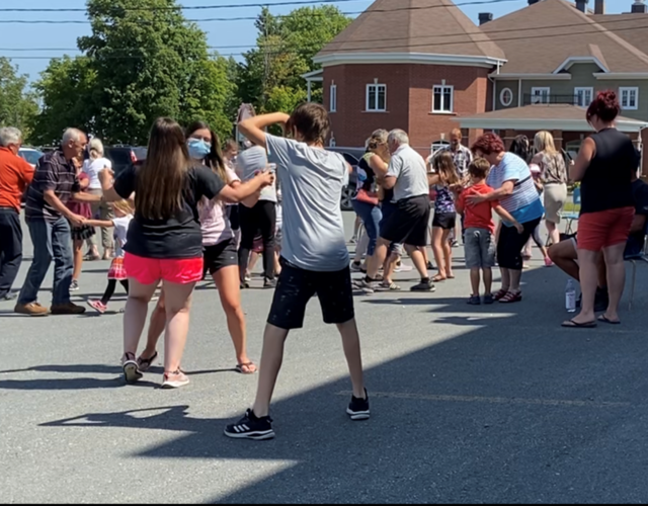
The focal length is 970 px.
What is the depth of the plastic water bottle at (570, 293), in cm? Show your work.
Edges: (570, 278), (570, 312)
True span ~ 35.6 cm
Span in pixels = 312 - 278 = 34 px
Depth = focal length * true span / span in pixels = 970 * 35.6 / 34 = 1015.6 cm
